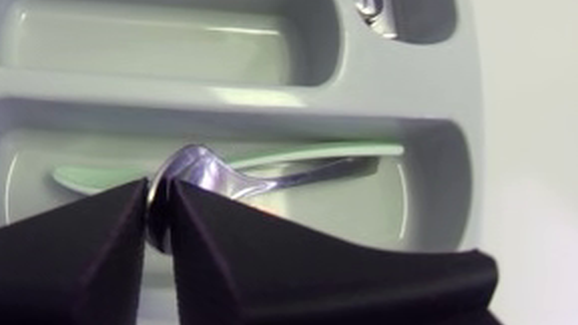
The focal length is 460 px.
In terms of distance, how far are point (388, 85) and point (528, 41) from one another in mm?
166

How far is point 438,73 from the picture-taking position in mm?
175

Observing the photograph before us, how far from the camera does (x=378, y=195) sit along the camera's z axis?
0.199 metres

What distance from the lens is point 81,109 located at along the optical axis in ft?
0.436

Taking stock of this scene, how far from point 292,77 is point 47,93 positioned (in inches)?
3.76

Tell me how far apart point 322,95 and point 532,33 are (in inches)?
7.95

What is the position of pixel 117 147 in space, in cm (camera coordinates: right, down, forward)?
(-6.2, -0.5, 15.8)

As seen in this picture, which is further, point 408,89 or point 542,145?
point 542,145

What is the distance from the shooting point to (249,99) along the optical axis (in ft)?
0.478

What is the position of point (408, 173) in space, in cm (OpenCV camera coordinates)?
(5.4, 0.6, 20.2)

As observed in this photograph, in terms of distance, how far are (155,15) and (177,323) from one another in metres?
0.120

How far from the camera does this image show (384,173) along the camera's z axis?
201mm

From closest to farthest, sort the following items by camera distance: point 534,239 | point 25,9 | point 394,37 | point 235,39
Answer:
point 25,9 < point 235,39 < point 394,37 < point 534,239

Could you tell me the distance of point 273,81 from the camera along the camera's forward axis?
18.1 cm

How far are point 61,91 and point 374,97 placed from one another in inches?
4.22

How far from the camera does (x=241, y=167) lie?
17.3 centimetres

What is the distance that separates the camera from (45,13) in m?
0.147

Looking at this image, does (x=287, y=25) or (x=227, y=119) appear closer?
(x=227, y=119)

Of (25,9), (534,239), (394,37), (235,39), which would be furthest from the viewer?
(534,239)

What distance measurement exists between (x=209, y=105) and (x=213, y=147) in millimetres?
32

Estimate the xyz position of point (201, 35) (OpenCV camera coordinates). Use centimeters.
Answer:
(-3.4, -5.0, 17.1)

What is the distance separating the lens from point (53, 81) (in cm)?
12.3

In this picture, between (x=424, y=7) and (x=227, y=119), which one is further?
(x=424, y=7)
